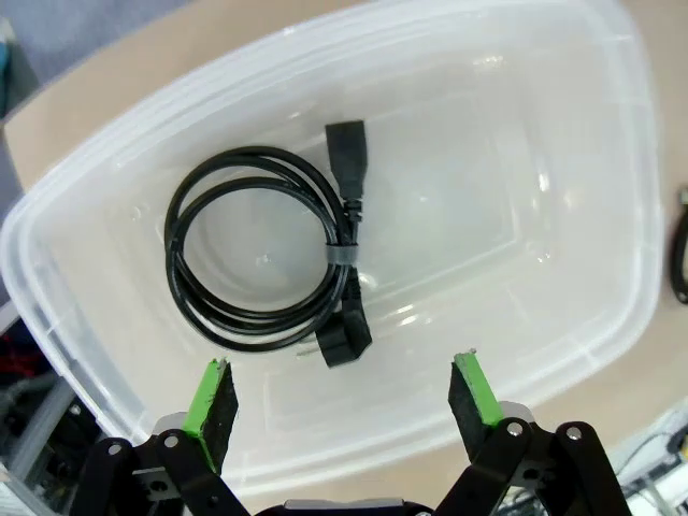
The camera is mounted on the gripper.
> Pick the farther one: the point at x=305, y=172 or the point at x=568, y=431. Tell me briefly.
the point at x=305, y=172
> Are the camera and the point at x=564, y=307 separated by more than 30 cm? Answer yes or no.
No
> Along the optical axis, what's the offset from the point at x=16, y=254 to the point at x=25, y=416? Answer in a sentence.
The gap is 101.5 cm.
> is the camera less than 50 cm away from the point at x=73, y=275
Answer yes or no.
Yes
